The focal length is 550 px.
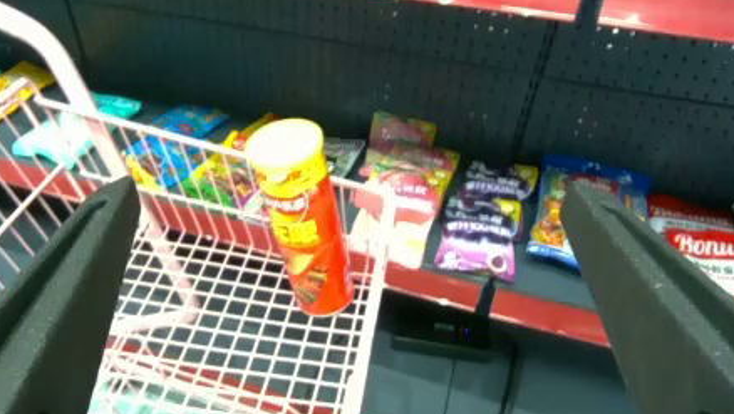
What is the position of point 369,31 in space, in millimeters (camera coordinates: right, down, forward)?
(2, -279, 883)

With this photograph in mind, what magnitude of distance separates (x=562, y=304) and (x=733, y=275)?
22.5cm

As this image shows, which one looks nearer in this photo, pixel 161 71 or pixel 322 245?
pixel 322 245

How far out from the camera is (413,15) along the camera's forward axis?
851 mm

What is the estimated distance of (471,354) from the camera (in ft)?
3.609

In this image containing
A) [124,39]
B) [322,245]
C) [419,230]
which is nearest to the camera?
[322,245]

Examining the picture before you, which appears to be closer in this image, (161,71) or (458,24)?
(458,24)

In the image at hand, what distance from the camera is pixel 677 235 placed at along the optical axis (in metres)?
0.801

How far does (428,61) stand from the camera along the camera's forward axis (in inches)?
35.19

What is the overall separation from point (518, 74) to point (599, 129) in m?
0.157

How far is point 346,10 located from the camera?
87.0 cm

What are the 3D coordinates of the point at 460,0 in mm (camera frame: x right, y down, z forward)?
(84, -189, 520)

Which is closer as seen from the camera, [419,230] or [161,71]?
[419,230]

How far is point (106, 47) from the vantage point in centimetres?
103.0

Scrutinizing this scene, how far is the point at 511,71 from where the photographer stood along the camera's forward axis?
872 mm

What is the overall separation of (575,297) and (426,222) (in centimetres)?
22.2

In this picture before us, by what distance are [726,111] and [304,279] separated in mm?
680

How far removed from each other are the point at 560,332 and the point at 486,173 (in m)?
0.281

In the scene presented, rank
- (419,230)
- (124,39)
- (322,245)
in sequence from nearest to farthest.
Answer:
(322,245), (419,230), (124,39)

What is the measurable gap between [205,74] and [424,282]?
57.8cm

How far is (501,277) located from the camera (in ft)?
2.488

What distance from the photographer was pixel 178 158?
89.8 cm

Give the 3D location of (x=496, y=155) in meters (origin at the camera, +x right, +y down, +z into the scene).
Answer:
(0.221, -0.088, 0.974)
